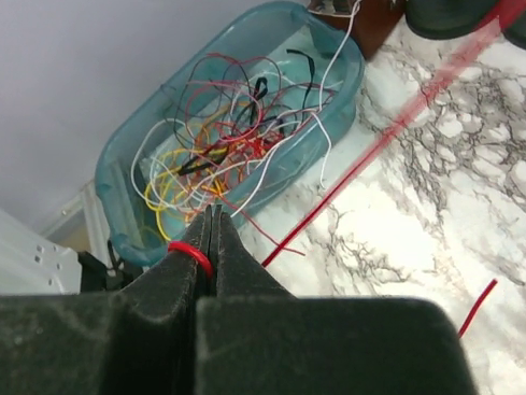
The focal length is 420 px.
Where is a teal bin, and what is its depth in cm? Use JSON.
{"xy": [147, 195], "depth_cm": 62.8}
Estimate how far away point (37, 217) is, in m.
0.742
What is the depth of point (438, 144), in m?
0.439
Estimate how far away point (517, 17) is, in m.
0.442
